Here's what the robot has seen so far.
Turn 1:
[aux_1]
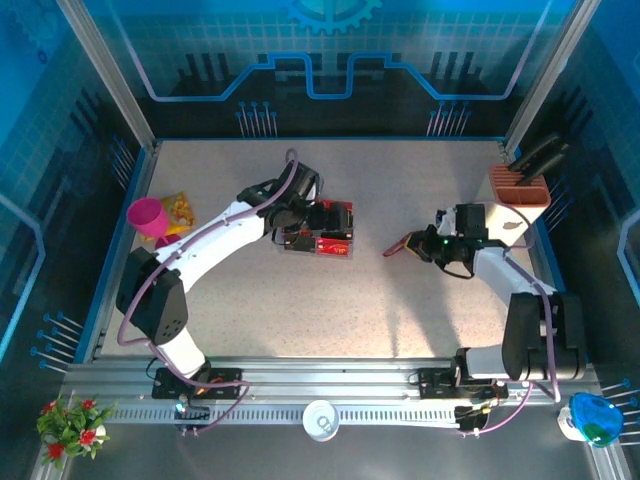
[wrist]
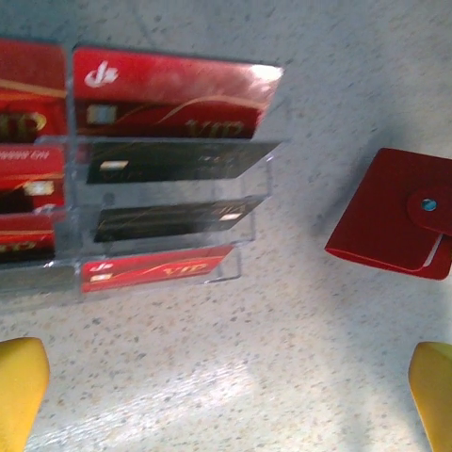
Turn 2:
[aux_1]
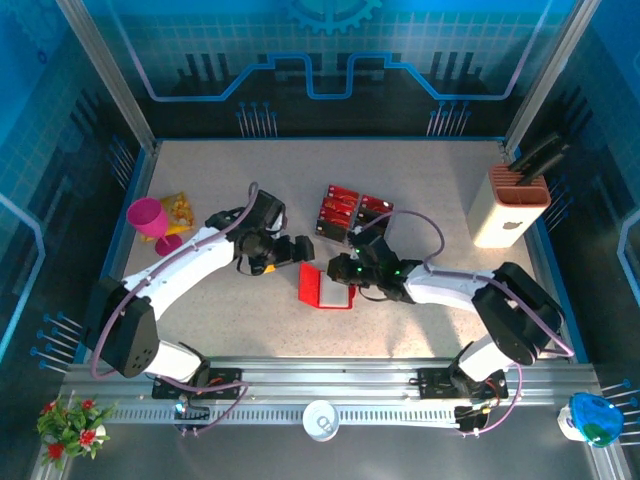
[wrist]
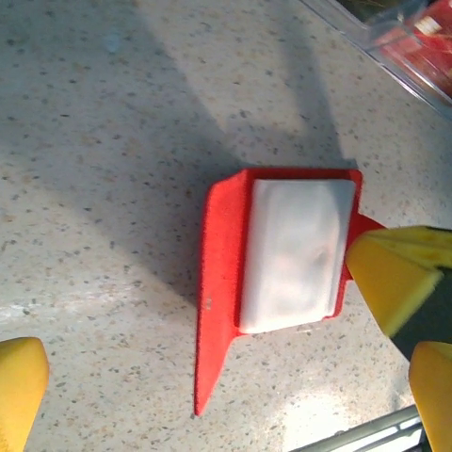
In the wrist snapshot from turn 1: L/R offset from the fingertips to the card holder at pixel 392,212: right by 12.2 cm
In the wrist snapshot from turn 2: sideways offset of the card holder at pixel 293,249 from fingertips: right by 4.0 cm
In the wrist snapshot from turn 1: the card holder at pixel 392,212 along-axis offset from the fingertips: 18.3 cm
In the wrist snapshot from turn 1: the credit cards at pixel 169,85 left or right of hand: left
